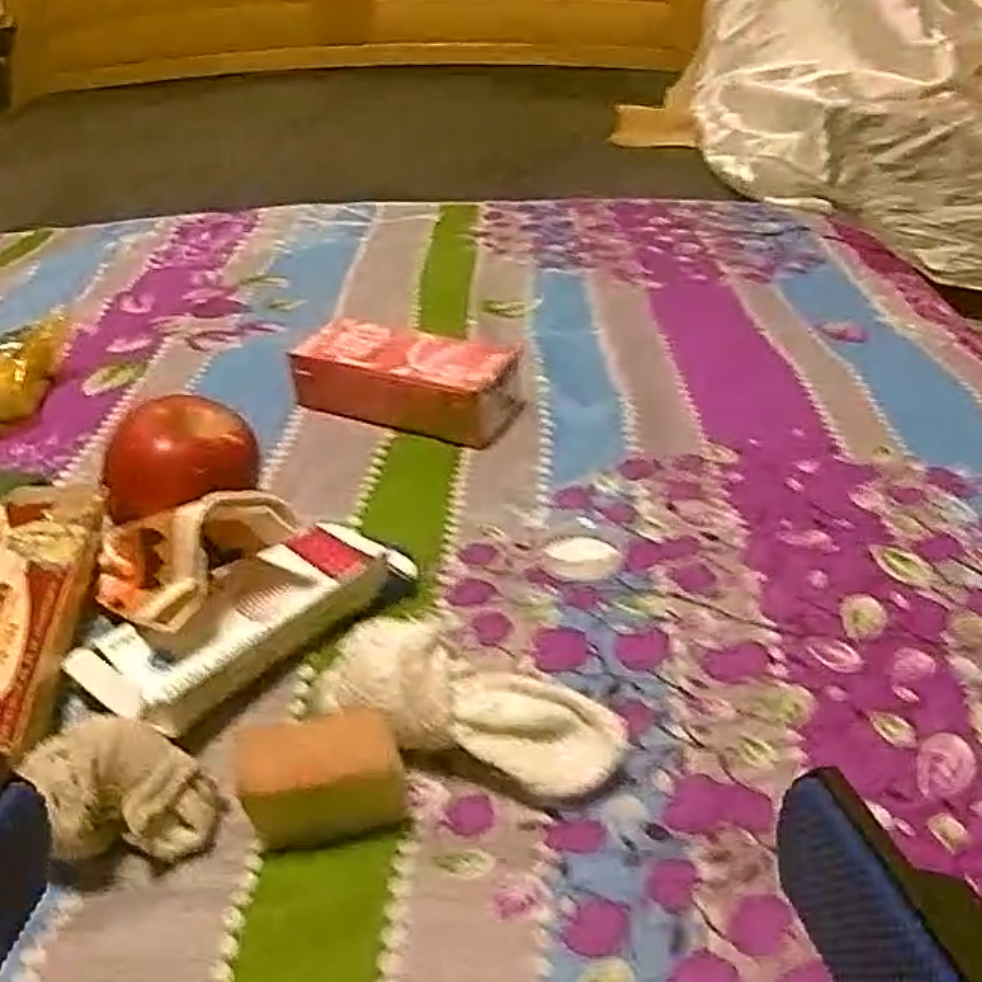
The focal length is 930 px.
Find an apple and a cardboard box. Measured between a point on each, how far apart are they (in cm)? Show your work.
Apple: pixel (181, 448), depth ≈ 42.7 cm
Cardboard box: pixel (450, 388), depth ≈ 51.3 cm
Gap in the image plane ≈ 13.5 cm
Depth gap = 51.3 - 42.7 = 8.6 cm
Distance = √(gap in the image plane² + depth gap²) = √(13.5² + 8.6²) = 16.0 cm
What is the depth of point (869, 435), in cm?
49.2
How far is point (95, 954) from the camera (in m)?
0.253
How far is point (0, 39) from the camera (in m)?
1.686
